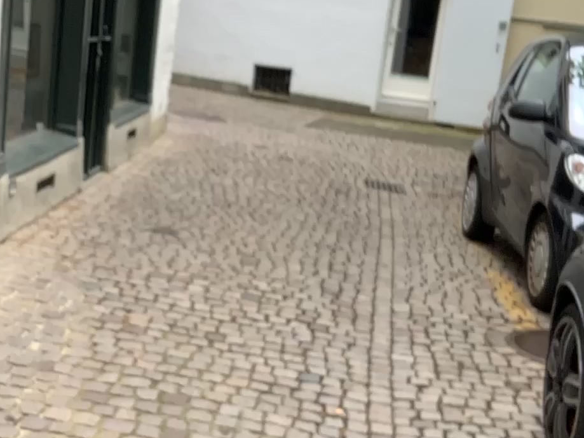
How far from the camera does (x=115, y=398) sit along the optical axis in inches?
143

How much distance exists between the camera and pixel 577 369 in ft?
11.3

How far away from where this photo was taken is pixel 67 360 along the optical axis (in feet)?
12.8

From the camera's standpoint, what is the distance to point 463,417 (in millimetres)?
3960

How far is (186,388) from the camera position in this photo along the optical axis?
3830 mm
